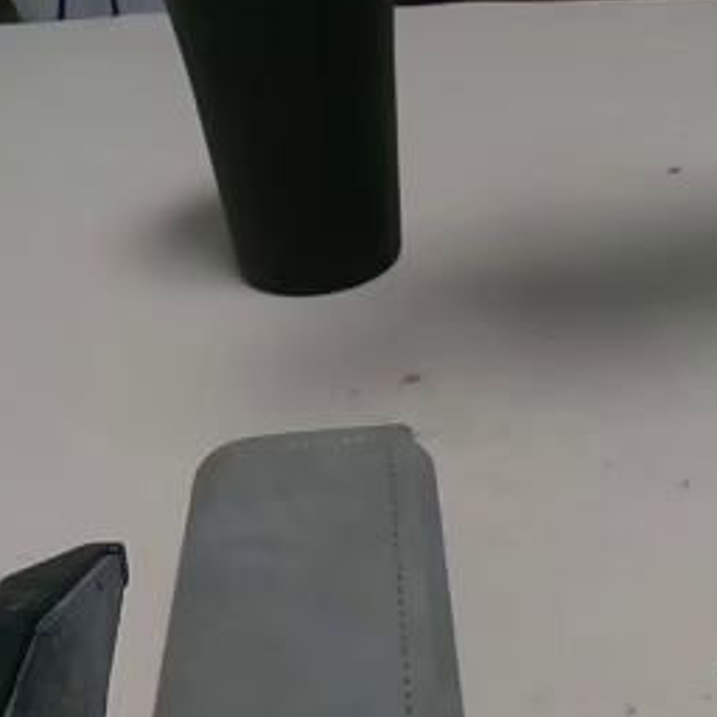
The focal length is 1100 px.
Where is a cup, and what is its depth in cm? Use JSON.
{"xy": [289, 91], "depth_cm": 32.8}
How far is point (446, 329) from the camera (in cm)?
34.5
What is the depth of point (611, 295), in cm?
34.8
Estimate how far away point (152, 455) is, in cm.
31.0
